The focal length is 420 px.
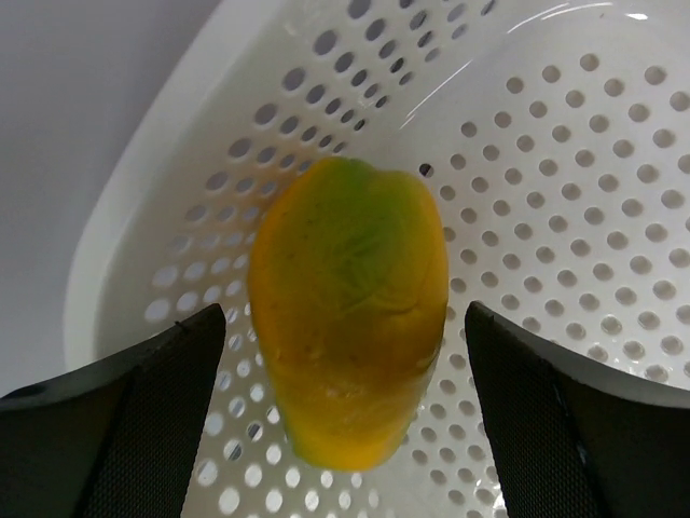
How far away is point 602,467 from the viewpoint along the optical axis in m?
0.07

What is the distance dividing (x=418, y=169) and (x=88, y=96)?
12.0 cm

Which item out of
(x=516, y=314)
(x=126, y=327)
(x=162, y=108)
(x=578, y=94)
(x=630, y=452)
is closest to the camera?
(x=630, y=452)

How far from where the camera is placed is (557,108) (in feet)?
0.46

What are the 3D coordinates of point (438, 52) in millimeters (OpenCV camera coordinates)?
(27, -64, 128)

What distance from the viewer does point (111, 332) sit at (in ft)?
0.35

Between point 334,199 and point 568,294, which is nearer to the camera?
point 334,199

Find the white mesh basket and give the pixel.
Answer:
[561,162]

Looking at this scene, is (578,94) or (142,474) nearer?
(142,474)

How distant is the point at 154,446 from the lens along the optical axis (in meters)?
0.10

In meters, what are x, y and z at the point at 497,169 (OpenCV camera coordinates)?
(0.053, -0.033, 0.150)

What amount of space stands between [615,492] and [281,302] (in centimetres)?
8.5

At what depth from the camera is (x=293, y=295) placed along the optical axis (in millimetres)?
118

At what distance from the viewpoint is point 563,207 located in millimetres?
147

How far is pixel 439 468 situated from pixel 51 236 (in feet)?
0.60

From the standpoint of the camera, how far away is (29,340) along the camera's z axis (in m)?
0.17

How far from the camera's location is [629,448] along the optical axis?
0.206 feet

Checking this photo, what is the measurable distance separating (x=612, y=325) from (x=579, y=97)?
3.19 inches

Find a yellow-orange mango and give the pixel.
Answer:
(350, 308)
